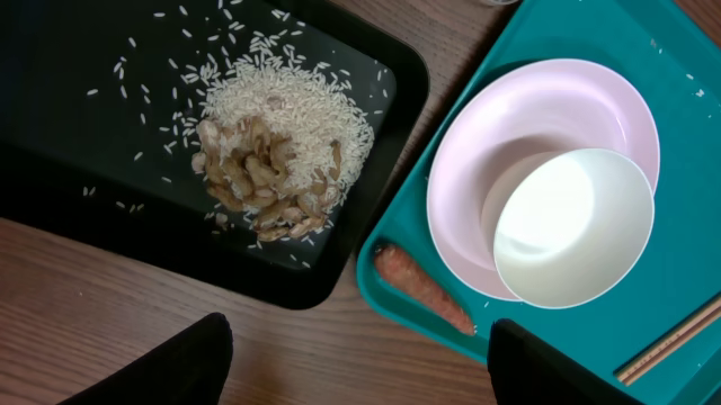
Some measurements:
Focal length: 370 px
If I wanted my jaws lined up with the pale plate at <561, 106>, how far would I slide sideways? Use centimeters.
right by 14.8
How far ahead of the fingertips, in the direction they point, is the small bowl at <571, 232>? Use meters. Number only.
0.186
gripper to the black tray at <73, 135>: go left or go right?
left
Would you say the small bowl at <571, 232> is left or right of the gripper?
right
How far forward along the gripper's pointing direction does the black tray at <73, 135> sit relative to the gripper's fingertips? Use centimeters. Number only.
15.8
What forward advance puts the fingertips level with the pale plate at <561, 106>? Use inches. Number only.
7.9
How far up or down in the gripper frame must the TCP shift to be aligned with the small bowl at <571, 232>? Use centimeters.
down by 7.9
